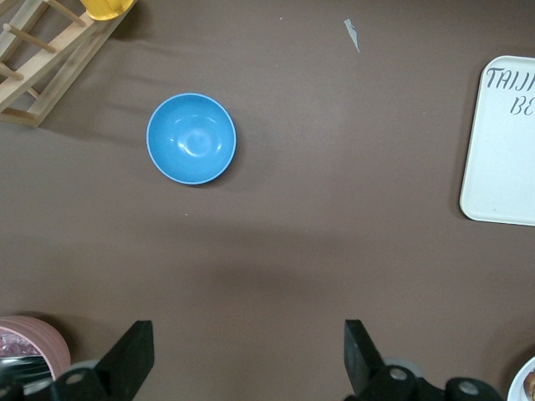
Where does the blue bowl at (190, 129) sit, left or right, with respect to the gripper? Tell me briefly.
The answer is left.

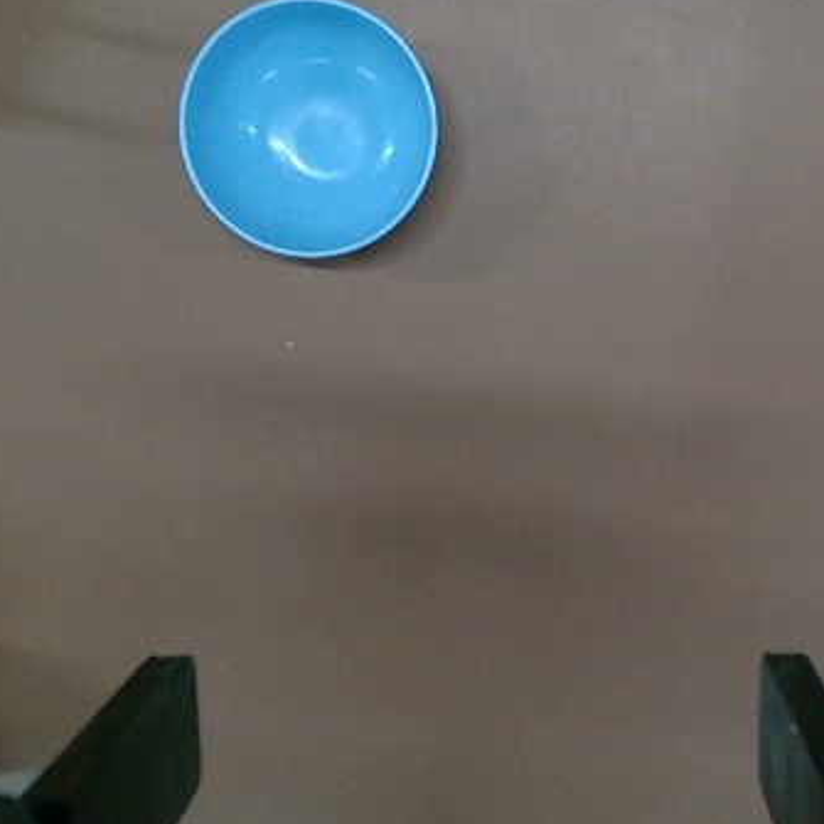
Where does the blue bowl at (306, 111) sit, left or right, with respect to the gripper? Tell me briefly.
The answer is left.

